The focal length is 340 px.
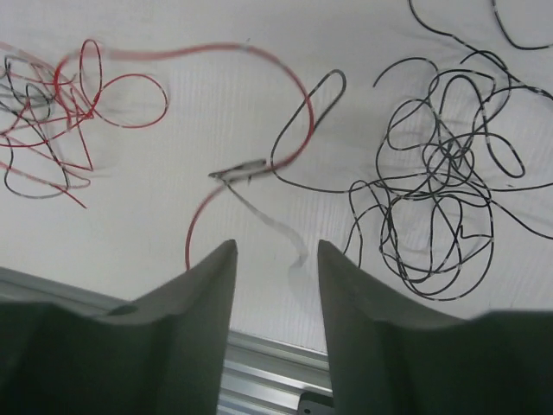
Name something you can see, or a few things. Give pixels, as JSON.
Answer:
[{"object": "blurred red cable", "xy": [302, 87]}]

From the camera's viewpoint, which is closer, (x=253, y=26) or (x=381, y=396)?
(x=381, y=396)

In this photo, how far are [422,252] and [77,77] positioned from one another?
0.33 meters

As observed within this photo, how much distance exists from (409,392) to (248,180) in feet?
0.78

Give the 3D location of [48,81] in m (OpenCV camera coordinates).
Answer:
(-0.205, -0.117, 0.300)

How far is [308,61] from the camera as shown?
24.1 cm

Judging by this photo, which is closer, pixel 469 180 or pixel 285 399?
pixel 469 180

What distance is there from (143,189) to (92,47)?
4.91 inches

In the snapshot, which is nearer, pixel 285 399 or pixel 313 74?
pixel 313 74

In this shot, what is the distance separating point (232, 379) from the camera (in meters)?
0.35

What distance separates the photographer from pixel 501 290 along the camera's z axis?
0.840 feet

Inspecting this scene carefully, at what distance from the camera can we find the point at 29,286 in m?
0.39

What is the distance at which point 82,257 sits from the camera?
1.159 ft

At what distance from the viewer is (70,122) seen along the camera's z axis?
0.31 meters

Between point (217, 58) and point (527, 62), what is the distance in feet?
0.69

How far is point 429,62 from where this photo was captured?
22.3 centimetres

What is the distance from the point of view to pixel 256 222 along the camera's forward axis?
0.953ft

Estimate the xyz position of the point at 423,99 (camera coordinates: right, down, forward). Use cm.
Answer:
(10.0, -7.7, 23.0)
